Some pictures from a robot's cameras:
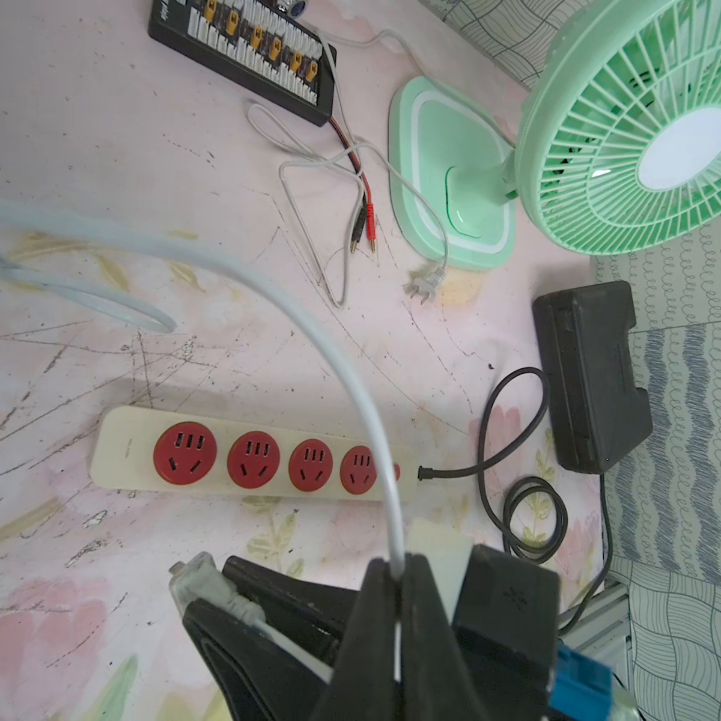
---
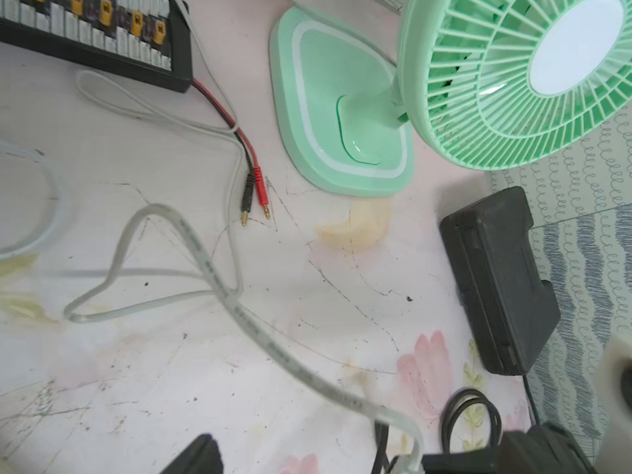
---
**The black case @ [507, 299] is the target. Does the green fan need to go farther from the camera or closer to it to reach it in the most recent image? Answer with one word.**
farther

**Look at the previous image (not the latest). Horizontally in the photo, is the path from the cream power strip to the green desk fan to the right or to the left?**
right

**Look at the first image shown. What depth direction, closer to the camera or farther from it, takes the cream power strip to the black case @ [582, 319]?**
farther

